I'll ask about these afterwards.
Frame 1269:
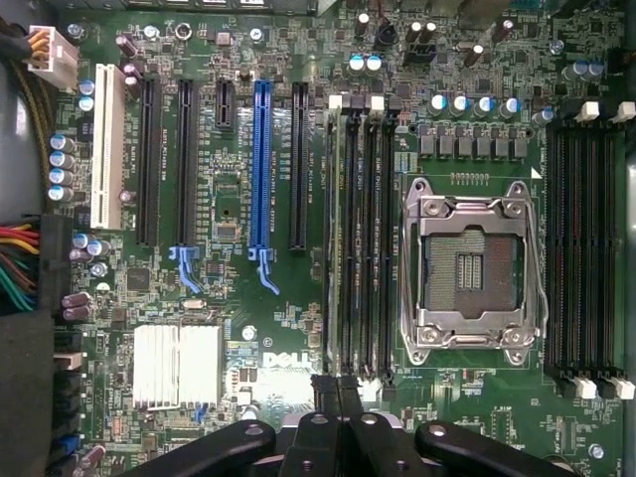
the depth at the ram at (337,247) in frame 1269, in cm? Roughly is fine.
21
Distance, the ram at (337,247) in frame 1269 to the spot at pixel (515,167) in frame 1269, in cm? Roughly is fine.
11
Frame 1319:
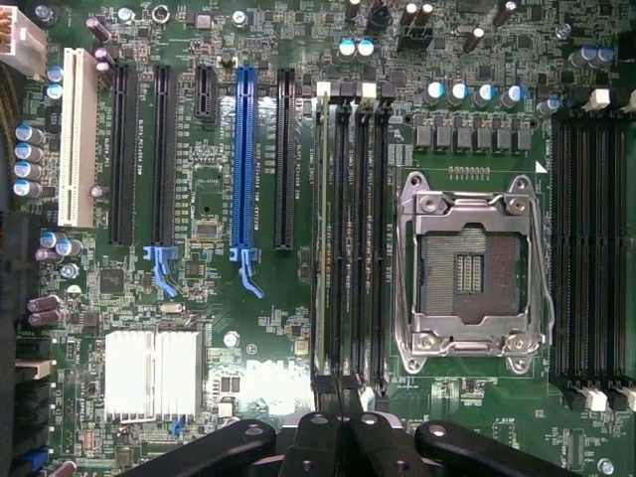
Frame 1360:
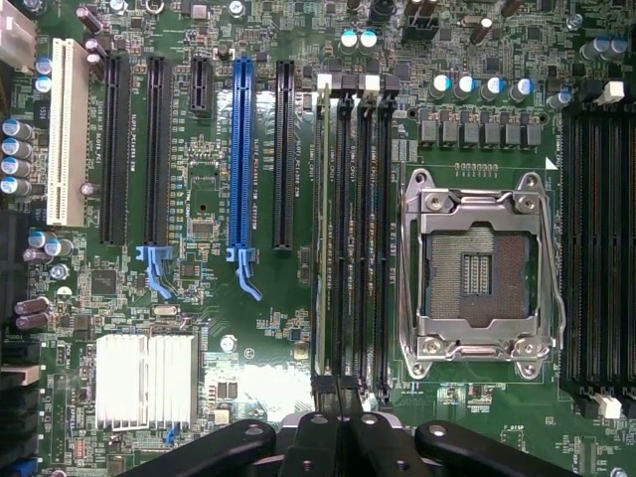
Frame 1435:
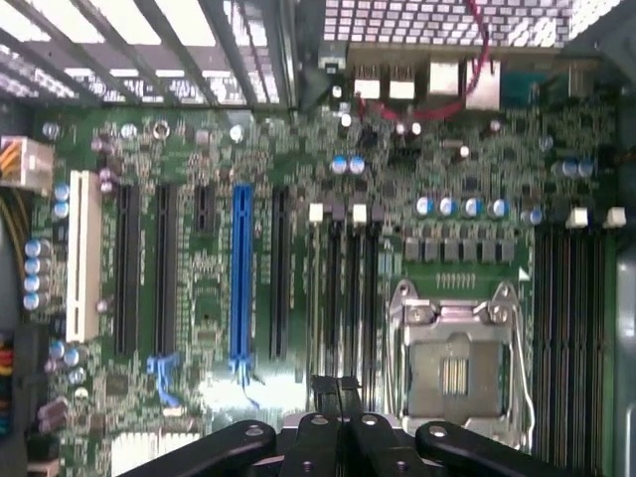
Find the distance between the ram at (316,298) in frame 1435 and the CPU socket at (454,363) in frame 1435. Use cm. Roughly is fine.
8
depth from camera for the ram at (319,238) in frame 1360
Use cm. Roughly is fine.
19
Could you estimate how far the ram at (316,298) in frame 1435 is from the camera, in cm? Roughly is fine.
21
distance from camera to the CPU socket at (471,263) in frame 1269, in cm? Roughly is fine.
22
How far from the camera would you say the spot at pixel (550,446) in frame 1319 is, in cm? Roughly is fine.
20
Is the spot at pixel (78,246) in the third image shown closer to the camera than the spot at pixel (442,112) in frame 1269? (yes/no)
Yes.
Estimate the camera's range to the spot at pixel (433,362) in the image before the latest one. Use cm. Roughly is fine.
19
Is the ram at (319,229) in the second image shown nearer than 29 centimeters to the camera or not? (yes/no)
Yes.
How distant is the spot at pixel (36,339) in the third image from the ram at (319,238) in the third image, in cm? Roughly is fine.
15
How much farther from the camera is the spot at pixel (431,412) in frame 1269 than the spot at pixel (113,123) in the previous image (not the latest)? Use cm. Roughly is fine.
3
